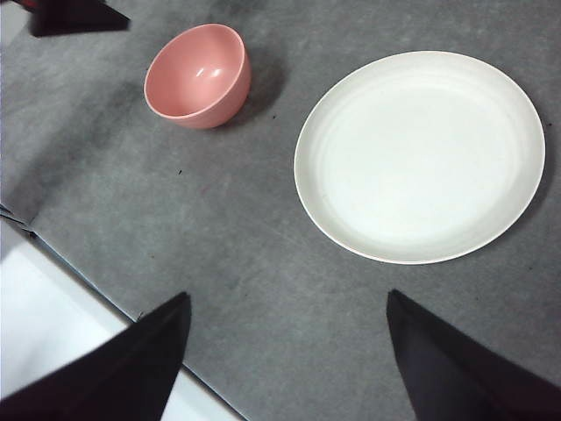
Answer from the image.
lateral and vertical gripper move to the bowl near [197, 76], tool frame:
left by 107 mm, up by 48 mm
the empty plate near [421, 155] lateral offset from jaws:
right by 118 mm
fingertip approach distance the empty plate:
241 mm
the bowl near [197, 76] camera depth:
472 mm
